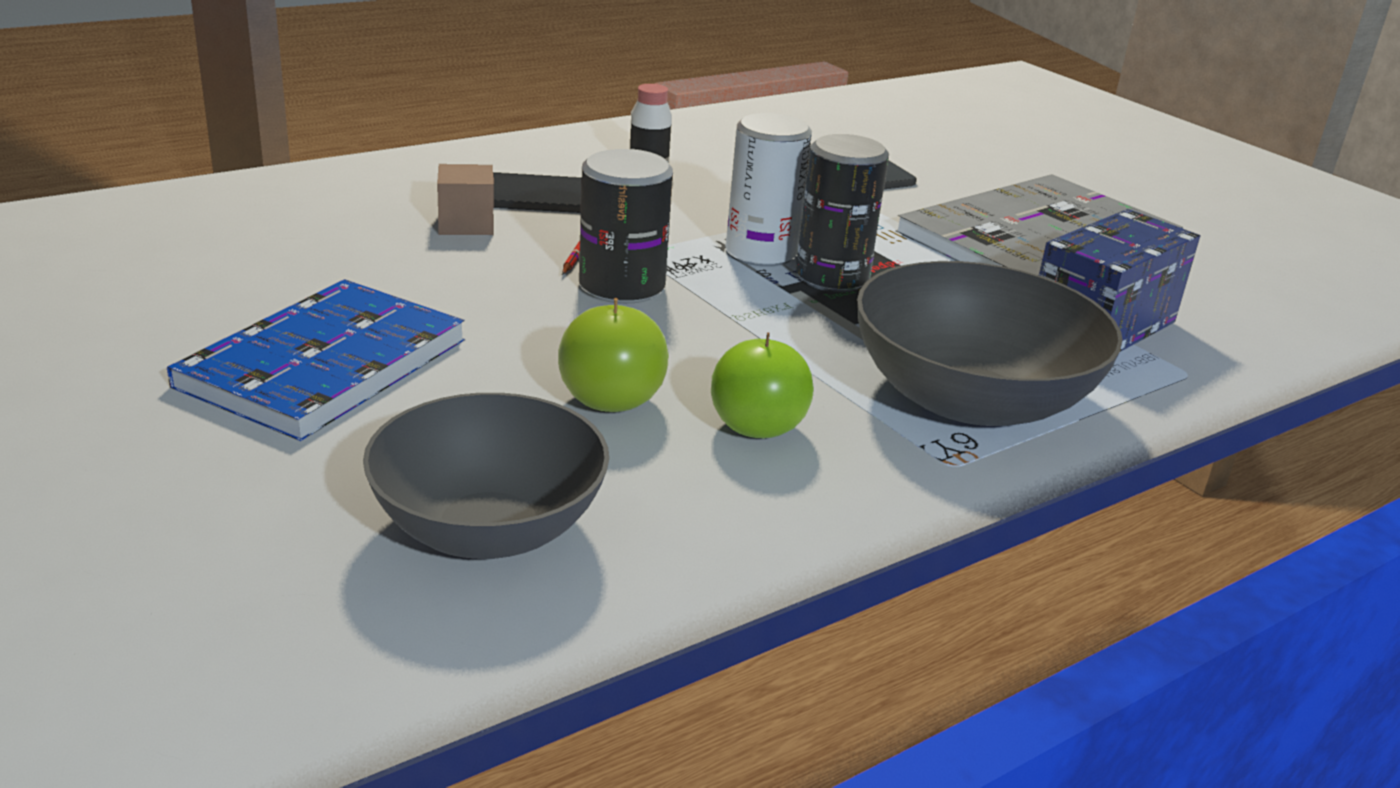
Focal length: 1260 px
Tell me whether the book located at (316, 358) is closer to the camera than the surface at (989, 158).
Yes.
Which is further off, the surface at (943, 694) or the can located at (624, 225)?
surface at (943, 694)
is the surface at (706, 546) behind the box located at (1126, 269) depth-wise
No.
Let me check the distance from the book located at (316, 358) to the can located at (624, 225). (Unit: cm) Number only.
26.2
Estimate the camera's range to the surface at (849, 250). (Unit: cm) Number only.
107.1
Find the depth of the surface at (602, 237). (Unit: cm) Number only.
101.6
Work out how far the surface at (943, 694) is from the box located at (1126, 269). (Unit: cm) Number only.
111.1
